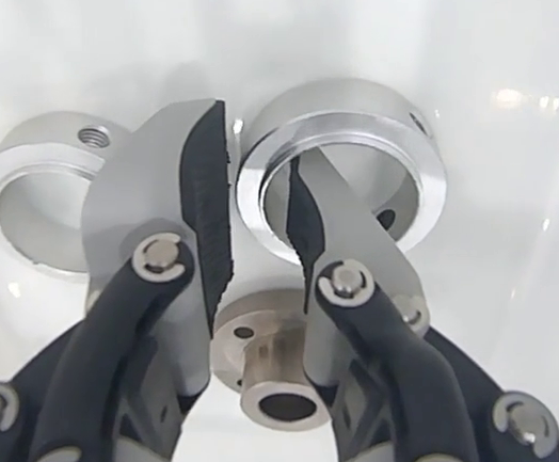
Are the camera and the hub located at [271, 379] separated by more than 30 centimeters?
no
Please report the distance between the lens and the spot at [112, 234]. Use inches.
3.8 inches
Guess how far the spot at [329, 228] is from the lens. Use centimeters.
10.5 centimeters
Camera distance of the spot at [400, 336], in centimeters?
8.4 centimeters
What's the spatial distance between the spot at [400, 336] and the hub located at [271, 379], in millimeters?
83 millimeters
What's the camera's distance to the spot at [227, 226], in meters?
0.115 meters
